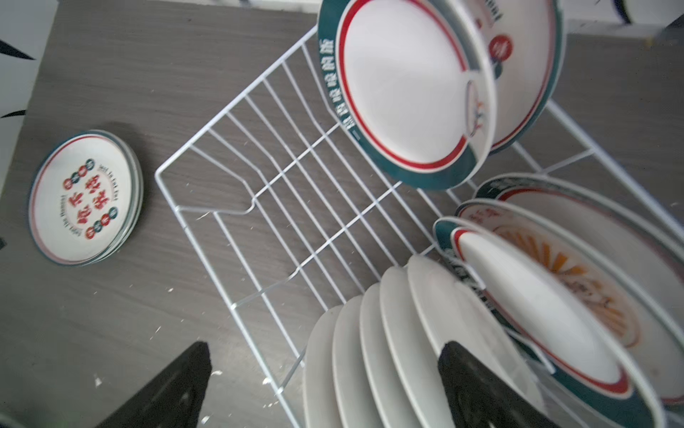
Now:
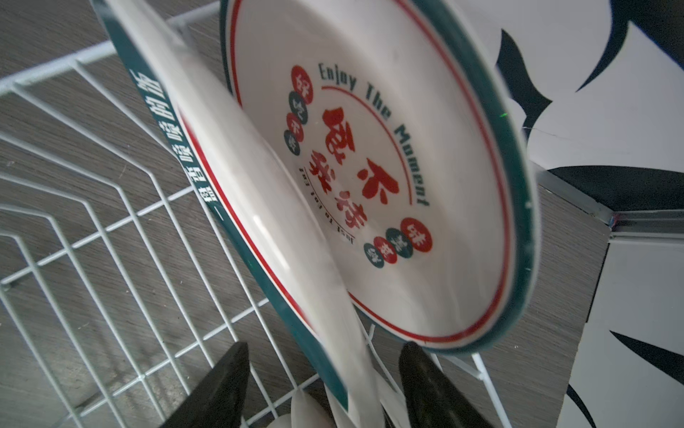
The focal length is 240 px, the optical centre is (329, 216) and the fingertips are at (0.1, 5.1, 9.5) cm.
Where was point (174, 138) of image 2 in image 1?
[332, 84]
